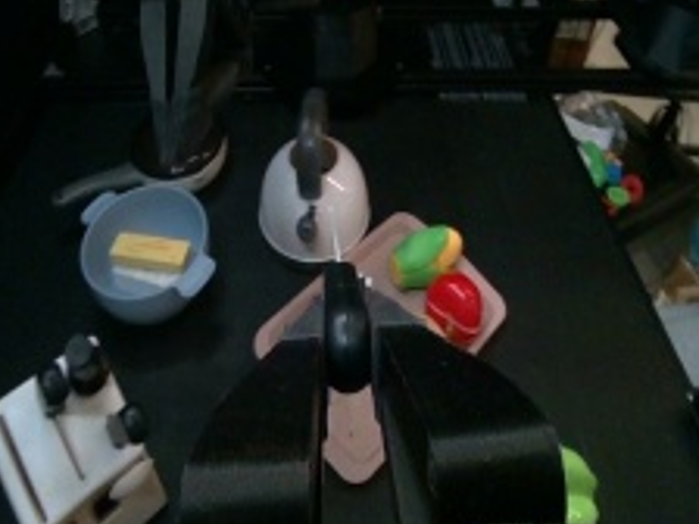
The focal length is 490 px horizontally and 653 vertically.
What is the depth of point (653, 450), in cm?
40.5
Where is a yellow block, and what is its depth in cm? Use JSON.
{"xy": [129, 251], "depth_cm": 48.0}
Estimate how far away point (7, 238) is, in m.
0.538
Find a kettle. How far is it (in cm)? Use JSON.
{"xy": [313, 201], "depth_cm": 48.6}
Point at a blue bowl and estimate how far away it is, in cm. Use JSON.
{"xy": [163, 210], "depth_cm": 51.0}
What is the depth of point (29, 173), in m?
0.599
